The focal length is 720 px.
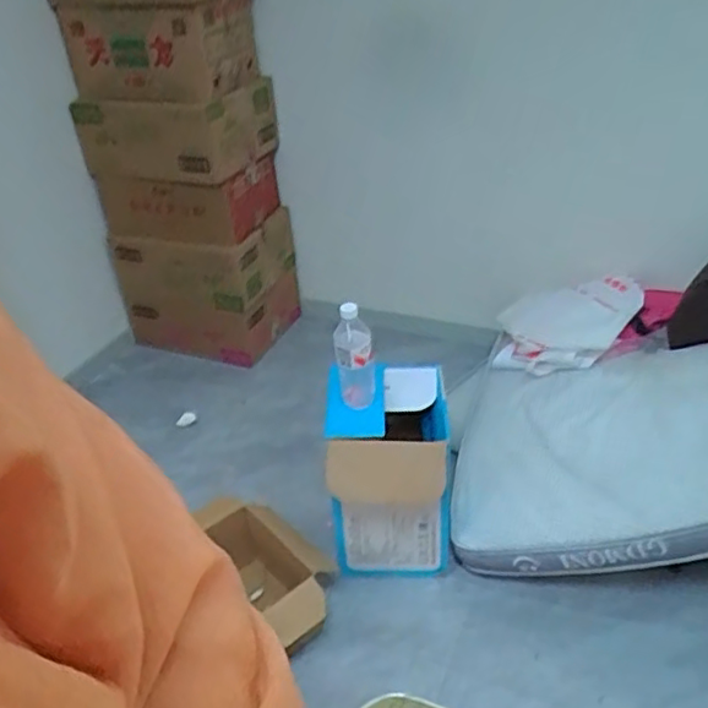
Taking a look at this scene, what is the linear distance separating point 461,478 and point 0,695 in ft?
4.61

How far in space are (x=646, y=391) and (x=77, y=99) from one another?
142.7 cm

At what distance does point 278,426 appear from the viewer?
1.79 m

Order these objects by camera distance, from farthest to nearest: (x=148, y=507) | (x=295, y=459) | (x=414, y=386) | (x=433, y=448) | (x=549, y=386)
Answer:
(x=295, y=459)
(x=549, y=386)
(x=414, y=386)
(x=433, y=448)
(x=148, y=507)

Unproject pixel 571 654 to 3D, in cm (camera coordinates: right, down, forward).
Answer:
(40.5, 56.0, 134.4)

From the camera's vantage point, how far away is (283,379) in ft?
5.93

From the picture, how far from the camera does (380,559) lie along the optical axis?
1456 millimetres

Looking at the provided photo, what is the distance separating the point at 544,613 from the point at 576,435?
1.169 feet

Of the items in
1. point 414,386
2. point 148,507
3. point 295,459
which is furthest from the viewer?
point 295,459

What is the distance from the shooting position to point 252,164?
1.71 meters

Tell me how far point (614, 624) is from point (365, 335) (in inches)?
28.68

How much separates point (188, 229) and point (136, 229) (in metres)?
0.17

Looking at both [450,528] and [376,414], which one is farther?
[450,528]

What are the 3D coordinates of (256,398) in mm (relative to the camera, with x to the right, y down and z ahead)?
(-247, 113, 1829)

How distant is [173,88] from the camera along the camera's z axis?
1538 mm

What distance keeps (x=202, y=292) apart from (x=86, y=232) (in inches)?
13.79

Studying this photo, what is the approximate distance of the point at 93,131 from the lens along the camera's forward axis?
1.73m

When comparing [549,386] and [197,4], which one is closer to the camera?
[197,4]

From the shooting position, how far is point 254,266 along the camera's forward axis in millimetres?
1719

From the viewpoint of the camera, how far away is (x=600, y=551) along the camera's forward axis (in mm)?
1269

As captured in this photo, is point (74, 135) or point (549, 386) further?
point (74, 135)

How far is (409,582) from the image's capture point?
4.810 feet

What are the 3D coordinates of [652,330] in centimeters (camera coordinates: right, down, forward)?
(62.5, -5.0, 151.3)
